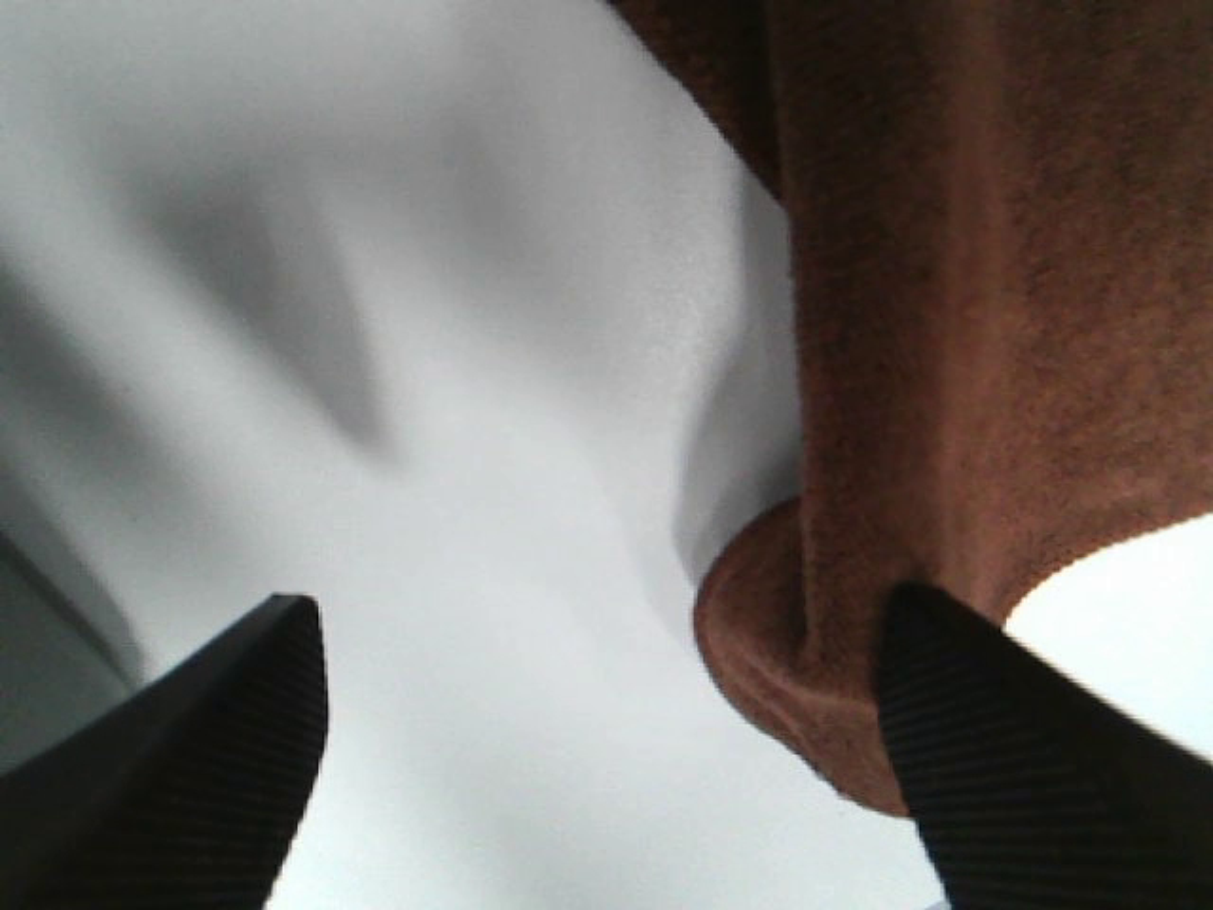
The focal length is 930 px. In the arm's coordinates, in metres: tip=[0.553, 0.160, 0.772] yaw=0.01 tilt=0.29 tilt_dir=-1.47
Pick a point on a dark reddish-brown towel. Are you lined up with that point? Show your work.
Dark reddish-brown towel: pixel (988, 169)
Where the gripper would land: (593, 435)
Offset right in the picture ≈ 0.052 m
Offset up in the picture ≈ 0.050 m
Picture right, in the arm's axes = (cos(yaw), sin(yaw)) = (cos(0.01), sin(0.01)) = (1.000, 0.010)
Picture up, in the arm's axes = (-sin(yaw), cos(yaw)) = (-0.010, 1.000)
Move = offset right · picture right + offset up · picture up = 0.052 · (1.000, 0.010) + 0.050 · (-0.010, 1.000) = (0.051, 0.051) m
Target = tip + move = (0.553, 0.160) + (0.051, 0.051) = (0.604, 0.211) m
Length of the move = √(0.051² + 0.051²) = 0.072 m
Lined up (within 0.02 m)? 0.072 ≥ 0.02, so no
